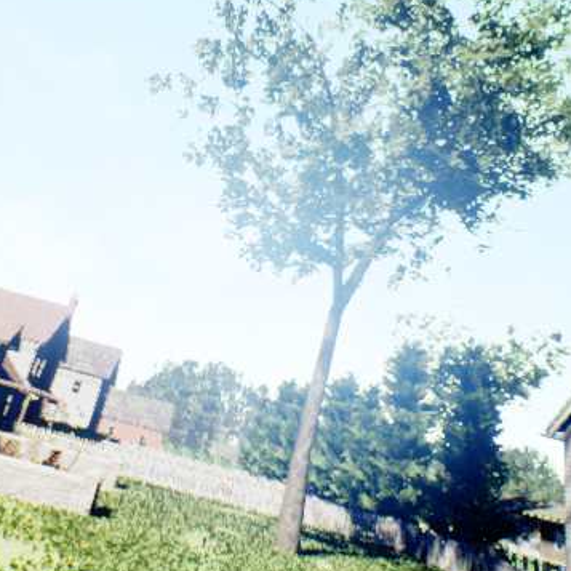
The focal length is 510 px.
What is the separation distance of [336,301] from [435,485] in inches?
671

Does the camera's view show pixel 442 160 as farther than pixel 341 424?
No

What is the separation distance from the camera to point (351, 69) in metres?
18.3

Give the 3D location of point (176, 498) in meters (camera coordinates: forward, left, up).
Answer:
(23.90, 5.09, -9.51)

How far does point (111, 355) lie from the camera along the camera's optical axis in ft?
204

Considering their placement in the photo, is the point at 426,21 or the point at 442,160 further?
the point at 442,160

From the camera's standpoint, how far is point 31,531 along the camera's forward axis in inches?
407

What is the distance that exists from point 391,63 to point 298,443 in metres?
13.5

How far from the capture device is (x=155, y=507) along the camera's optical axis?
19.2 m

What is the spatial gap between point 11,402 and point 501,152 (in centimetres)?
3634

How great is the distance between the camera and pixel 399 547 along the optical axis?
2870cm

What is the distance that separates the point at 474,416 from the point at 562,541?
2771 cm

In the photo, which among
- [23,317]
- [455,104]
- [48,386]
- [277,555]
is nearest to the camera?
[277,555]

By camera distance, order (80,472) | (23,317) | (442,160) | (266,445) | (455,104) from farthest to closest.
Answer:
1. (266,445)
2. (23,317)
3. (80,472)
4. (442,160)
5. (455,104)

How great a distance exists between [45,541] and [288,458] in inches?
1927

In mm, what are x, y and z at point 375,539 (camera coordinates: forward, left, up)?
(31102, -4693, -13933)

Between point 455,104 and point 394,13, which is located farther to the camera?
point 455,104

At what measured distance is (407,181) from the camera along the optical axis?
82.6 feet

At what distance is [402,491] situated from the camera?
1466 inches

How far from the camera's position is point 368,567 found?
19405mm

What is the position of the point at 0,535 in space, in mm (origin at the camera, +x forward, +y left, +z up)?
(9926, 5611, -4837)

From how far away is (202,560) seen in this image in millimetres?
12500

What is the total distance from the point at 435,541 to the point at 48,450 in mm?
18279
